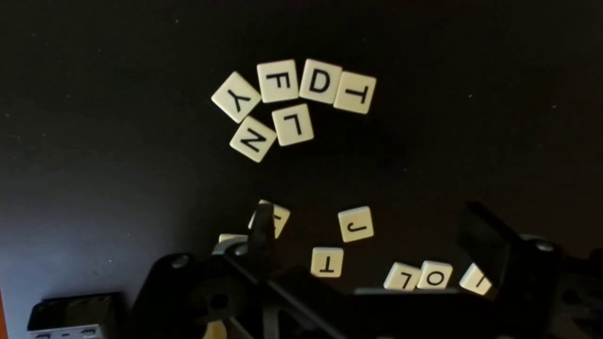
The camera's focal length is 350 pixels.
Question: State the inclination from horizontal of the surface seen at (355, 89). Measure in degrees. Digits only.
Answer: 3

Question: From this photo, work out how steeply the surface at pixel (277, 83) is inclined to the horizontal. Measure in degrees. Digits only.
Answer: 2

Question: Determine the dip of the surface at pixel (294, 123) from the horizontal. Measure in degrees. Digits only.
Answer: 1

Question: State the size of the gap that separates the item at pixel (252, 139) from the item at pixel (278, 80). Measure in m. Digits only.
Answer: 0.011

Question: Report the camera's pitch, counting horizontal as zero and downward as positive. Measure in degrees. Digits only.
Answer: 71

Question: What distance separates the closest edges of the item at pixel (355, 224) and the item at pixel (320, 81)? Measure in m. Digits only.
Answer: 0.064

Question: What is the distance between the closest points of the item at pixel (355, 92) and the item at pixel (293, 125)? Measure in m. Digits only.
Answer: 0.014

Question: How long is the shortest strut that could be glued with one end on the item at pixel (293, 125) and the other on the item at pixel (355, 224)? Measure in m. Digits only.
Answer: 0.048

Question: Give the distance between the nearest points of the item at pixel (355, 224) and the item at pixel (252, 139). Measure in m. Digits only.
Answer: 0.056

